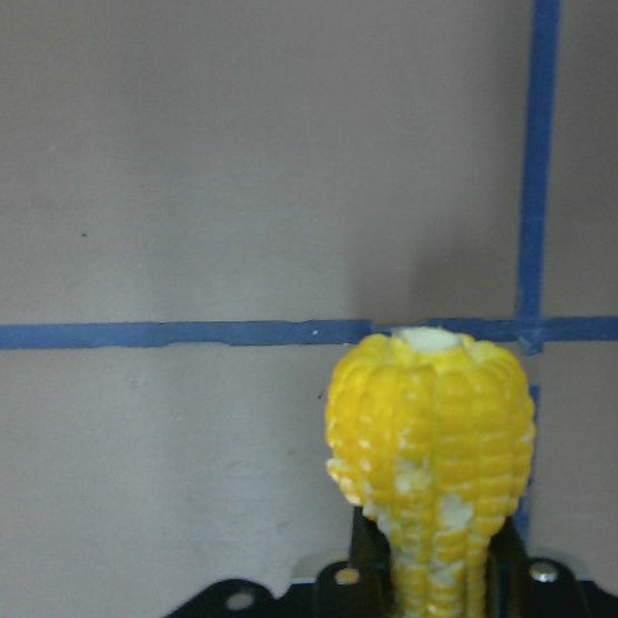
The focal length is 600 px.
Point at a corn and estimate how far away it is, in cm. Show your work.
Position in the image: (430, 427)
Edges: (329, 472), (528, 472)
Size in pixels = 528 - 329 = 199 px
Physical size ≈ 4.7 cm
Depth = focal length * physical size / size in pixels = 600 * 4.7 / 199 = 14.2 cm
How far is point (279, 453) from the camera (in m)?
0.249
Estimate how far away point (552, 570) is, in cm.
11.2
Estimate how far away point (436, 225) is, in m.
0.231
